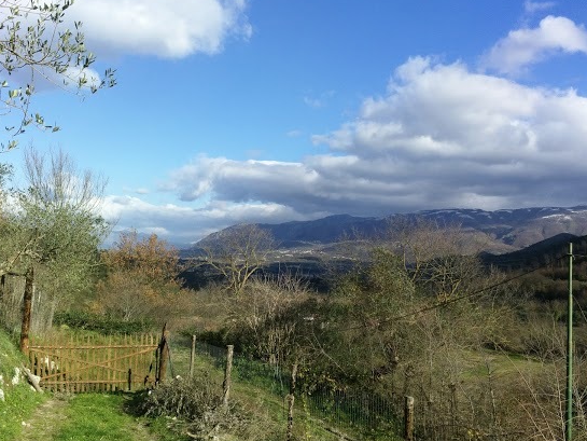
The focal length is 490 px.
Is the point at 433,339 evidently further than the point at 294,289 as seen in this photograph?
No

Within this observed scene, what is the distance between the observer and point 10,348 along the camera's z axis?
1222 centimetres

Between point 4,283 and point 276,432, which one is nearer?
point 276,432

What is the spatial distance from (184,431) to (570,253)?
8245 mm

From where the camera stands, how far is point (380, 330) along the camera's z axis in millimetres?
18560

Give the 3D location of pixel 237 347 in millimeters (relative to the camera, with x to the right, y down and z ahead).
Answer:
(-2772, 6299, 24085)

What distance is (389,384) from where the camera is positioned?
15929 millimetres

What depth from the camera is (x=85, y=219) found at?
708 inches

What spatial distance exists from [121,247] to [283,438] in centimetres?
3737

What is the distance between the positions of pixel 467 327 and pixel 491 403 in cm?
824

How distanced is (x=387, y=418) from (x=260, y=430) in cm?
611

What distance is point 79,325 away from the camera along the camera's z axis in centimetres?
2457

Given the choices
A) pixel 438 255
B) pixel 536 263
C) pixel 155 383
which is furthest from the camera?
pixel 536 263

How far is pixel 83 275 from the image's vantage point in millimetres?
18439

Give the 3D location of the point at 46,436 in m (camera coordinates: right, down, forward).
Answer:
(-4.61, 4.03, 9.05)

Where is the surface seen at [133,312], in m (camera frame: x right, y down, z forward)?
(-9.61, 5.49, 29.14)

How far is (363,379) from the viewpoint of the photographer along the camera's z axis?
1800cm

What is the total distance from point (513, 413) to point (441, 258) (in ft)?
46.8

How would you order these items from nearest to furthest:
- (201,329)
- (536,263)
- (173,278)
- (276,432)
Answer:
(276,432) → (201,329) → (173,278) → (536,263)

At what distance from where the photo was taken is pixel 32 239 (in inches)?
638

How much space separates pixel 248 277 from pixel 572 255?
89.4 ft

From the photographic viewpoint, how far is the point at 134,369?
13788 mm

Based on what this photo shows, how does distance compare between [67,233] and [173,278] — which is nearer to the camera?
[67,233]
